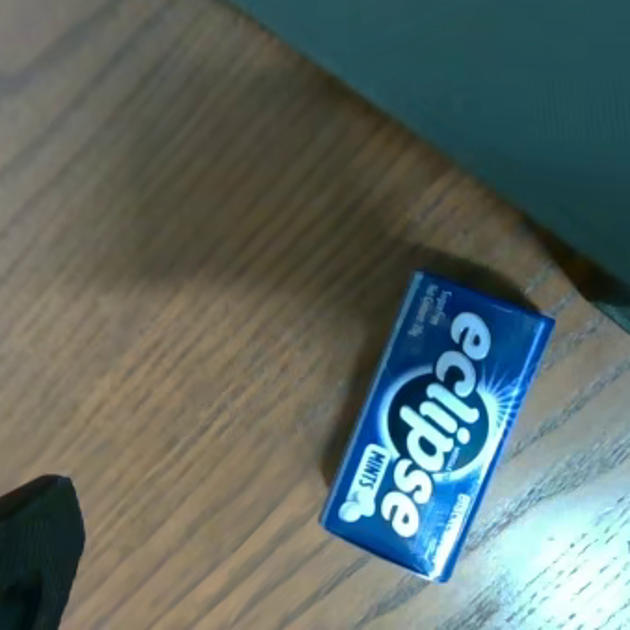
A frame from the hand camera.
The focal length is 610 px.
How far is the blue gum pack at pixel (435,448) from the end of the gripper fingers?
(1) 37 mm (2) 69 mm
(2) 69 mm
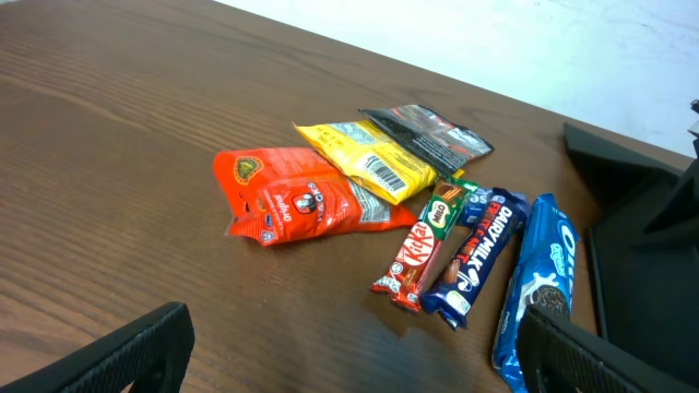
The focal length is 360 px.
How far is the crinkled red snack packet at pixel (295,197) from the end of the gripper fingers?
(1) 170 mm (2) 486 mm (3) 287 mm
(1) 170 mm
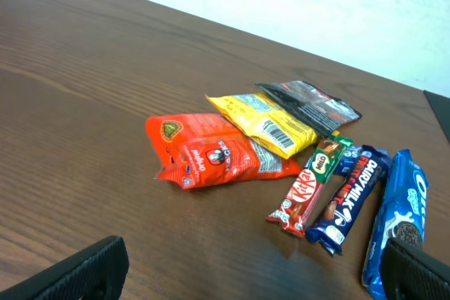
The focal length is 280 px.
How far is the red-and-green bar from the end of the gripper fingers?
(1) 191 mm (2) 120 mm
(1) 191 mm
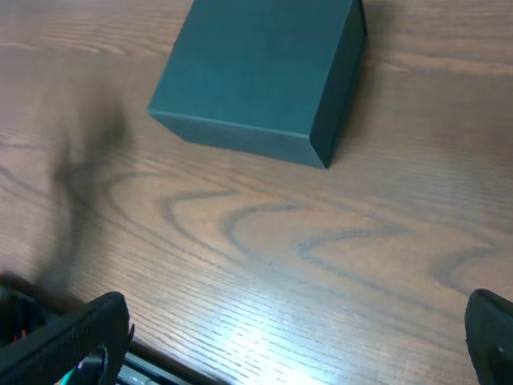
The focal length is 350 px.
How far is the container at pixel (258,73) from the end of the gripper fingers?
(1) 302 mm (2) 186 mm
(1) 302 mm
